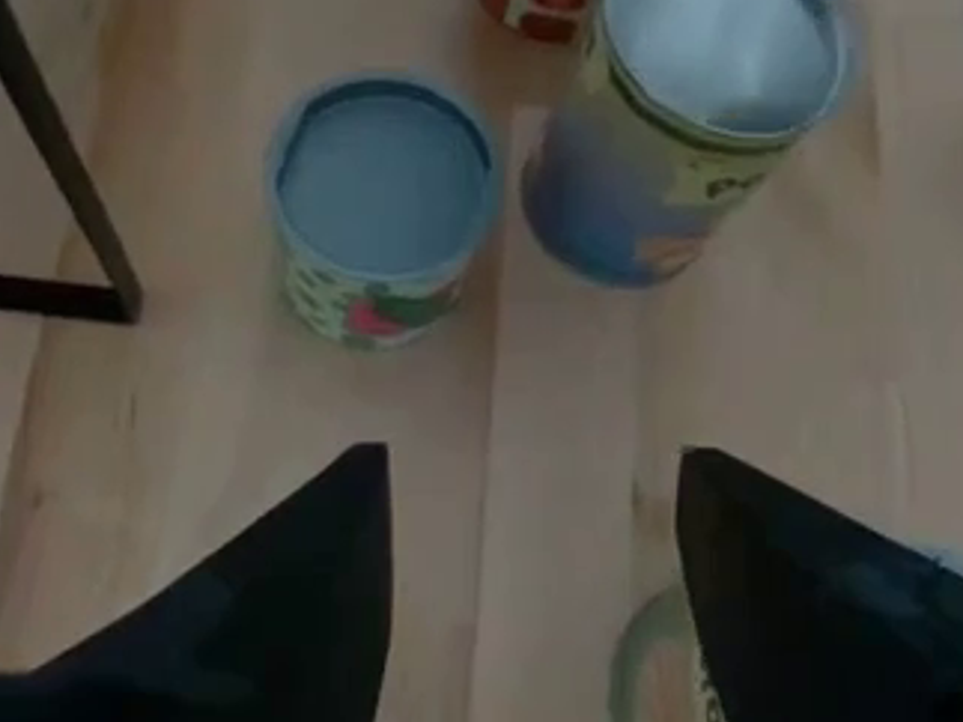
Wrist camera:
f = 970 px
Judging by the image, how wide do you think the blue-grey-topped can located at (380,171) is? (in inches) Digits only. 2.4
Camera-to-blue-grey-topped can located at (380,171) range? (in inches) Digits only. 10.6
